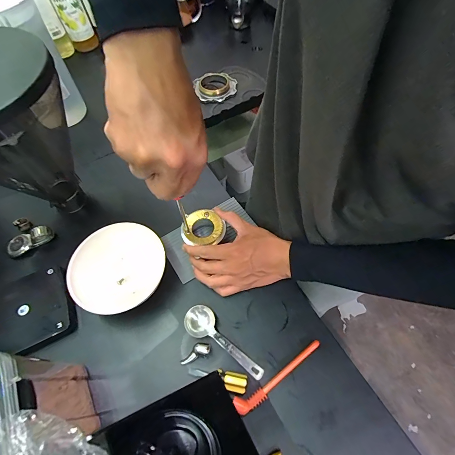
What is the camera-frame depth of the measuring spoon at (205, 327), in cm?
39.0
